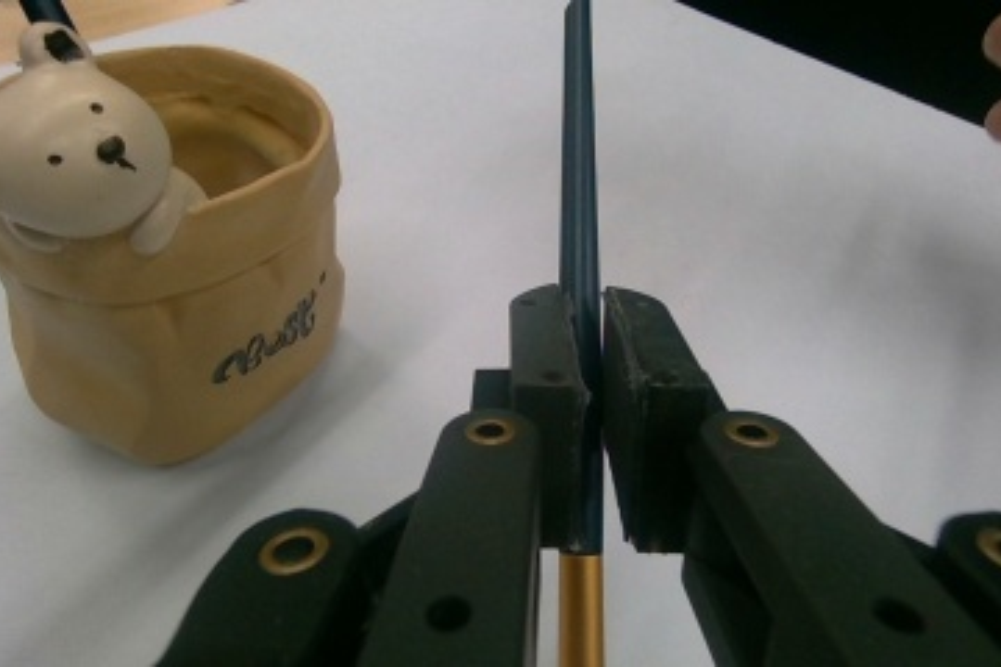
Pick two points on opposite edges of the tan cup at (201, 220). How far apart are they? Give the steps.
Physical size ≈ 10.2 cm
Edges: (49, 415), (306, 87)
Size in the image = √((306 - 49)² + (415 - 87)²) = 417 px
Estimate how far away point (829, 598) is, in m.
0.05
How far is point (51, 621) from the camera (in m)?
0.13
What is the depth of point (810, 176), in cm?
33.7
